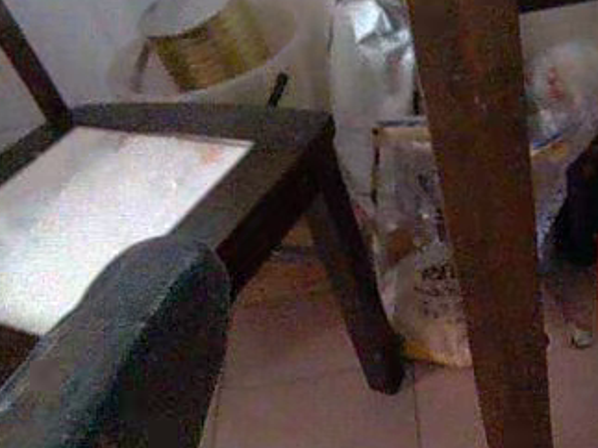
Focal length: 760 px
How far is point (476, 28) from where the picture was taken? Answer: 395 mm
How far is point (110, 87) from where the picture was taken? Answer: 1118 mm
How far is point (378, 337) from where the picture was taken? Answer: 928 mm
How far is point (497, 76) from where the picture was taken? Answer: 413 mm
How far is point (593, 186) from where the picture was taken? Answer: 949 mm
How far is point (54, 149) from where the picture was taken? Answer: 874 mm
